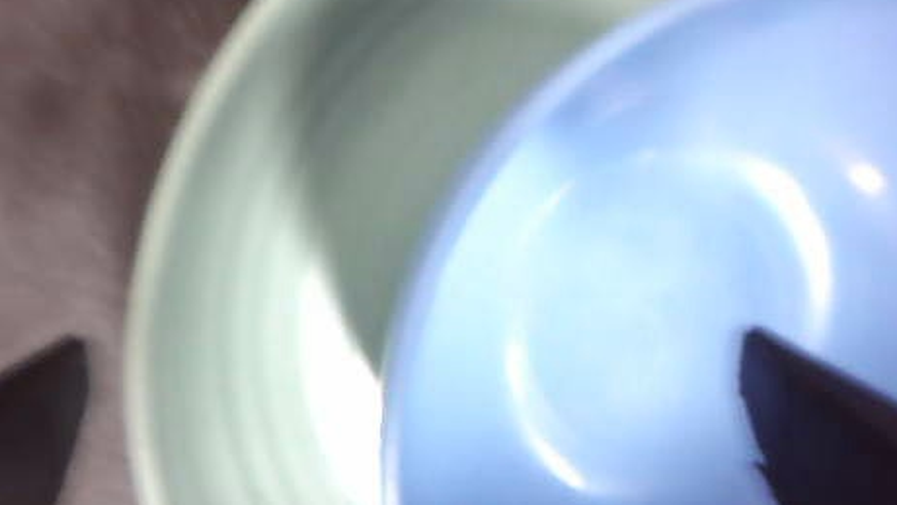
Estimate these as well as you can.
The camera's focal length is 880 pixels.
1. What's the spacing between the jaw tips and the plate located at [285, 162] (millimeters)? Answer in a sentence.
The plate located at [285, 162] sits 50 mm from the gripper's fingertips.
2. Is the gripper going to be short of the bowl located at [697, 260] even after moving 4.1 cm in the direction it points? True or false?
true
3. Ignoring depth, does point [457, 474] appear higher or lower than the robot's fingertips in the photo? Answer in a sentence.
In the photo, point [457, 474] appears lower than the robot's fingertips.
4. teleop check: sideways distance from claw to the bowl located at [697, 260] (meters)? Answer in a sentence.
The side offset from the fingertips to the bowl located at [697, 260] works out to 0.057 m to the right.
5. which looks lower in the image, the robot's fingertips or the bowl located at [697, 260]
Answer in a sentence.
In the image, the robot's fingertips appear lower than the bowl located at [697, 260].
